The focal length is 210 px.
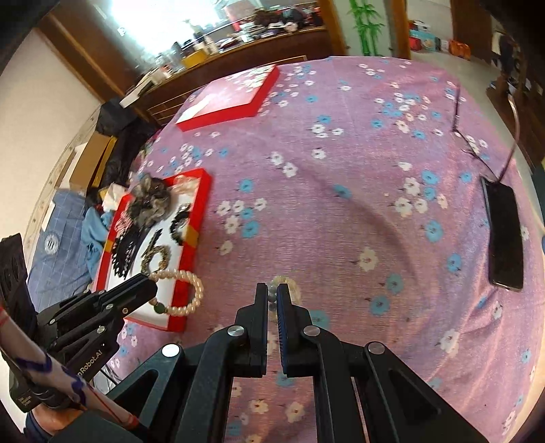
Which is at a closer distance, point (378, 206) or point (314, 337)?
point (314, 337)

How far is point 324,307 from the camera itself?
210 millimetres

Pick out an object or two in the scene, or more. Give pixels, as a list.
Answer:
- pearl bracelet (181,290)

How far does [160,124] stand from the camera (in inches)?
42.72

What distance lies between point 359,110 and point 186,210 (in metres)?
0.36

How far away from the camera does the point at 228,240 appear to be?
28.8 cm

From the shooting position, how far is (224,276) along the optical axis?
0.27 m

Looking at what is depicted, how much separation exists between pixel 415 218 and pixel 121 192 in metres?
1.16

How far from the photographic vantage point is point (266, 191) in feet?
0.99

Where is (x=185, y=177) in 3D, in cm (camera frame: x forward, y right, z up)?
(33.2, -14.4, 10.0)

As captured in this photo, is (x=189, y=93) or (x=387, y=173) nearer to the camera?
(x=387, y=173)

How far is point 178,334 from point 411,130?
48.3cm

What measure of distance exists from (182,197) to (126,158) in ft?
3.10

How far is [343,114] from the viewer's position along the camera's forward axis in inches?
12.59

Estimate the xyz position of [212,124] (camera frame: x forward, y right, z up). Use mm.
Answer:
(447, -138, 269)

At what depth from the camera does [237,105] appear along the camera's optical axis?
1.267 ft

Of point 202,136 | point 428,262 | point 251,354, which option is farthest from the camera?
point 202,136

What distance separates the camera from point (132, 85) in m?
0.85
